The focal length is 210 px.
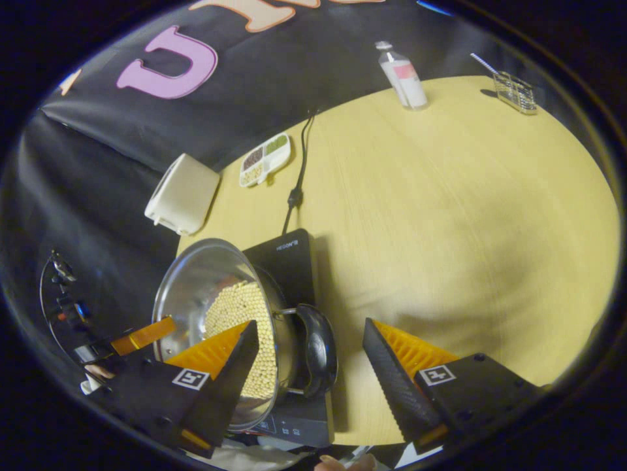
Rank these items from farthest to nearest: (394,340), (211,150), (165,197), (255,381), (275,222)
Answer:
1. (211,150)
2. (165,197)
3. (275,222)
4. (255,381)
5. (394,340)

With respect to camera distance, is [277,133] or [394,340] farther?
[277,133]

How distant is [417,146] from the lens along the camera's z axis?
28.9cm

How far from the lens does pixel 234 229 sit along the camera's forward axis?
0.441m

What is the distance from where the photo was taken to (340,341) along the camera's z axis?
22.3 centimetres

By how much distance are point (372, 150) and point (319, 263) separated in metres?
0.241

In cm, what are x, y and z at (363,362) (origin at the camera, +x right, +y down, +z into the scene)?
(5.8, 16.2, 19.5)

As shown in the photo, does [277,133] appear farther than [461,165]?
Yes

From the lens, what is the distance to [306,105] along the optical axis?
18.72 inches

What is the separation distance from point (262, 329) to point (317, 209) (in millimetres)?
220

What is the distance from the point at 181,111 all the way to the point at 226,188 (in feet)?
1.054

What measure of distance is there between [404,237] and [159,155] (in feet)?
2.561

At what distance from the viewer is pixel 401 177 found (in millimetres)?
282

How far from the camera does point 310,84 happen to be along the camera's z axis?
411 millimetres

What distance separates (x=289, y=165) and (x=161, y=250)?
52.2cm

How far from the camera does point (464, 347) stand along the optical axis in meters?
0.145

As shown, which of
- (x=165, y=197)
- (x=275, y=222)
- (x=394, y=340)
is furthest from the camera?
(x=165, y=197)

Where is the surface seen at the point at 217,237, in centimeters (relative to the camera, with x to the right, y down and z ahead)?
(-23.2, 0.3, 47.3)

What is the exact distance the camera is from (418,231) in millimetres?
236

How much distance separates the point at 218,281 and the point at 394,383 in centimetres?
28.8

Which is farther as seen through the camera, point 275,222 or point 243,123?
point 243,123

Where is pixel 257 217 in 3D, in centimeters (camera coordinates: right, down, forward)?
(-11.5, -4.2, 41.8)

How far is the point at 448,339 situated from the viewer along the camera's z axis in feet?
0.526
